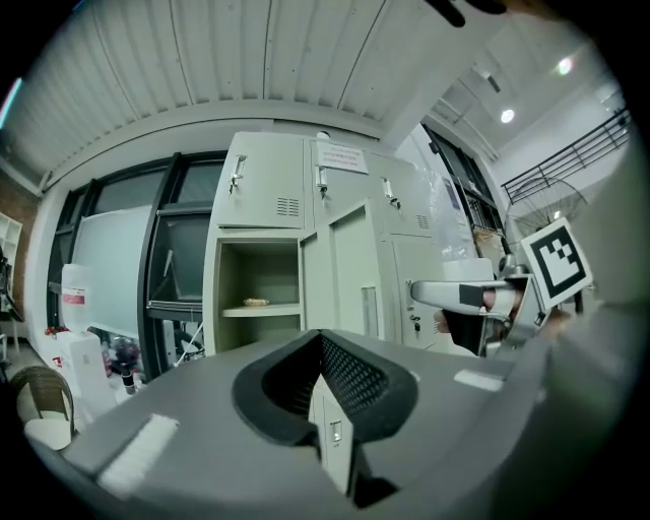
1. Is the spot at pixel <349, 133> nearer to the point the photo was taken from than the spot at pixel <368, 172>? Return JSON.
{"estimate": false}
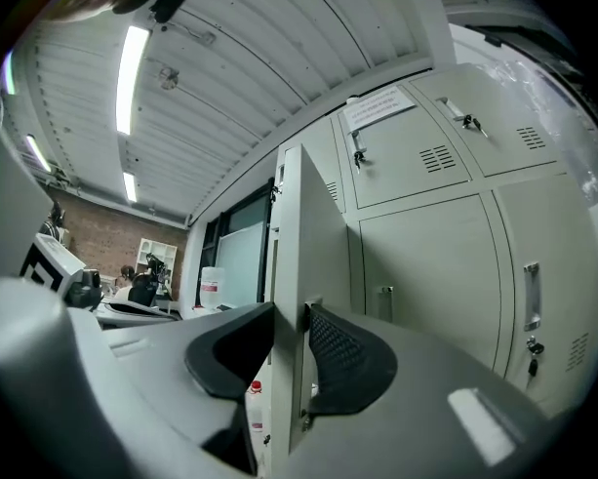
2. Is the spot at pixel <183, 124> nearer to the point the photo was taken from than the spot at pixel <378, 131>? Return JSON.
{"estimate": false}
